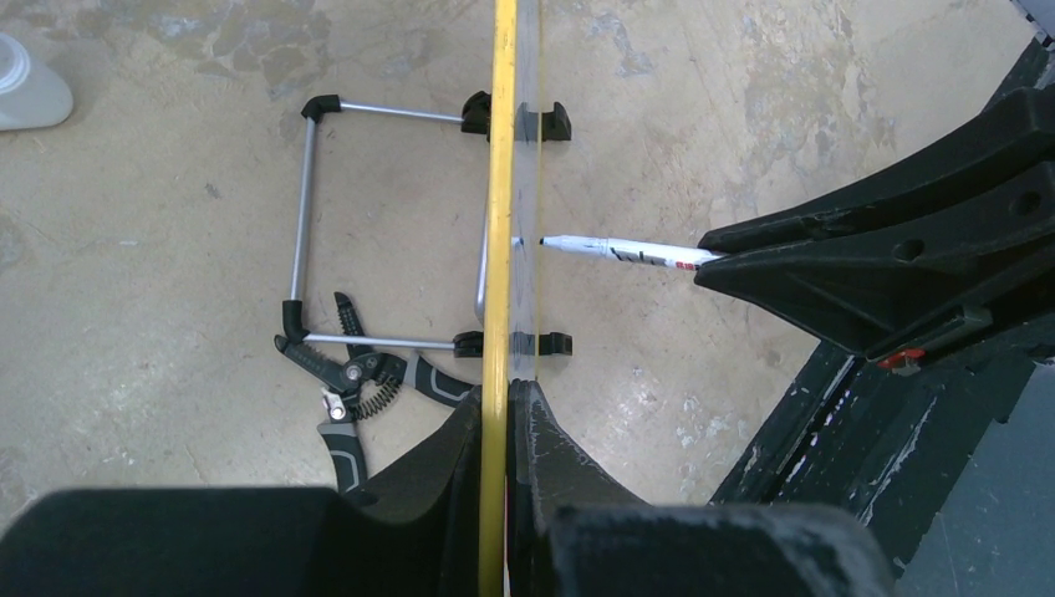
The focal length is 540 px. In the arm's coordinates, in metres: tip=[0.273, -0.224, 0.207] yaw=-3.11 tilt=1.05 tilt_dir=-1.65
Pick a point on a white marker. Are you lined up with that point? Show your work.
White marker: pixel (683, 258)
Where the gripper would land if lowered vertically: (461, 400)
Gap right in the image ≈ 0.088 m
Gap up in the image ≈ 0.060 m
Image right, in the arm's axes = (cos(yaw), sin(yaw)) = (cos(-3.11), sin(-3.11)) = (-1.000, -0.032)
Image up, in the arm's axes = (-sin(yaw), cos(yaw)) = (0.032, -1.000)
Move = gap right × image right + gap up × image up = 0.088 × (-1.000, -0.032) + 0.060 × (0.032, -1.000) = (-0.086, -0.063) m
Target = tip + move = (0.273, -0.224) + (-0.086, -0.063) = (0.187, -0.287) m
Length of the move = √((-0.086)² + (-0.063)²) = 0.107 m
Lined up (within 0.02 m)? 0.107 ≥ 0.02, so no
